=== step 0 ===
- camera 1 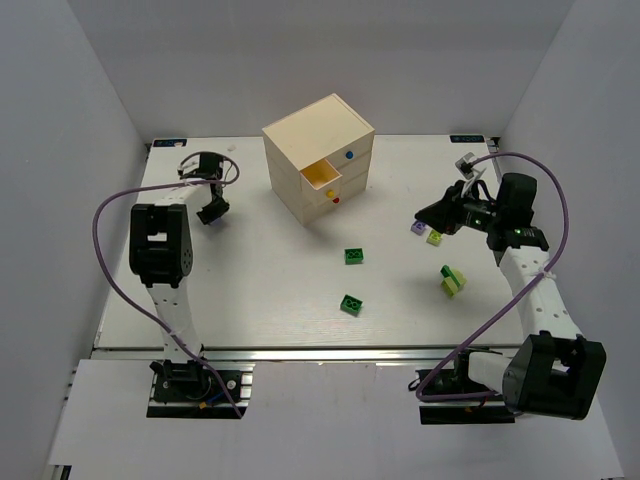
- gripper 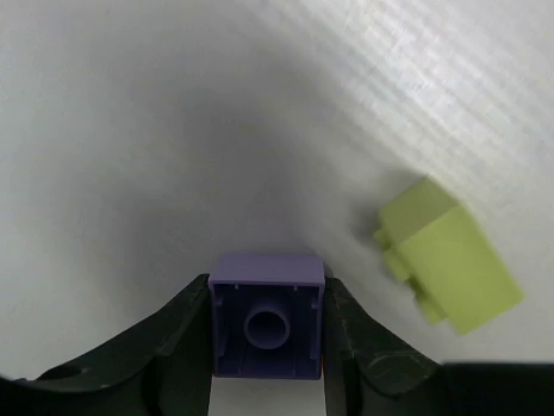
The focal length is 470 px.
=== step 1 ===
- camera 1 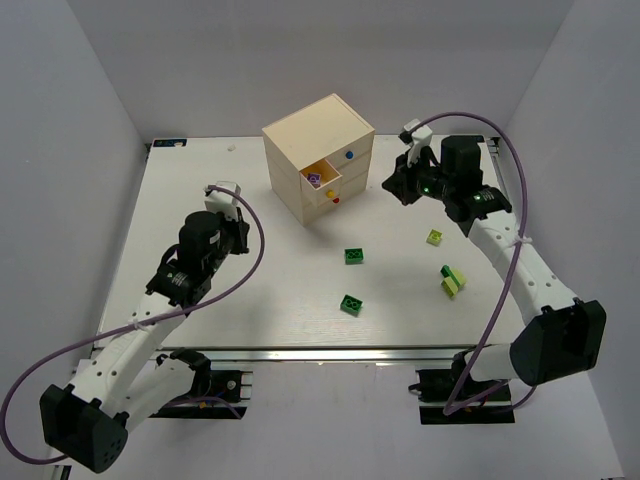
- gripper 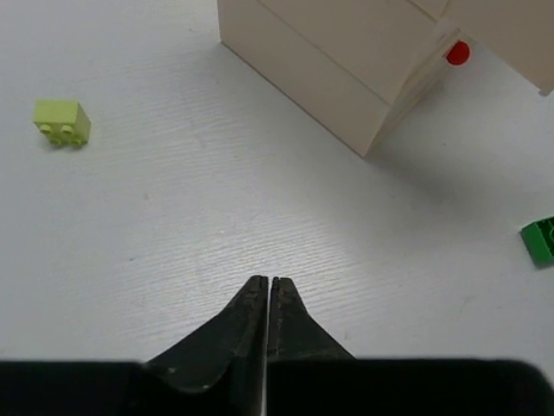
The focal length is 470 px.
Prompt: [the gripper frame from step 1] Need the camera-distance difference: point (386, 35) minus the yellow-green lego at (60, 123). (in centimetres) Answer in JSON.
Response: {"estimate_cm": -8.5}

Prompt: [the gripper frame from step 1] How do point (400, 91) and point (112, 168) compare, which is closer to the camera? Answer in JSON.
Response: {"estimate": "point (400, 91)"}

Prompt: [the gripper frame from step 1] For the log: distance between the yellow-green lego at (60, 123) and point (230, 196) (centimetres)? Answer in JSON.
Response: {"estimate_cm": 13.9}

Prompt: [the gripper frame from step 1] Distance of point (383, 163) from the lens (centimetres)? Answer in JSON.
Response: {"estimate_cm": 39.9}

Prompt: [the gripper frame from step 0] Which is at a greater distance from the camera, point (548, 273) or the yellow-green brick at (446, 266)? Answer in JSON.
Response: {"estimate": "point (548, 273)"}

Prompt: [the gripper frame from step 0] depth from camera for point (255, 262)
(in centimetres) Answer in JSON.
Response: {"estimate_cm": 14.0}

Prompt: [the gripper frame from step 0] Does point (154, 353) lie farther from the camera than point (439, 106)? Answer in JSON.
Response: {"estimate": false}

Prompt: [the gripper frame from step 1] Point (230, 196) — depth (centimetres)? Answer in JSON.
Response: {"estimate_cm": 38.0}

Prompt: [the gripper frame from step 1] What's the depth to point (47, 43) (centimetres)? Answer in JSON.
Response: {"estimate_cm": 41.9}

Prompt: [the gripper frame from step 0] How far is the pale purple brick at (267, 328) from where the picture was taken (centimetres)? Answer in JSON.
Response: {"estimate_cm": 13.3}

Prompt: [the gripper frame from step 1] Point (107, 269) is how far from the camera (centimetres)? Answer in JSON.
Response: {"estimate_cm": 35.2}

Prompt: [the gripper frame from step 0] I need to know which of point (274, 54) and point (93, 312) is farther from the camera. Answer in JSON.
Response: {"estimate": "point (93, 312)"}

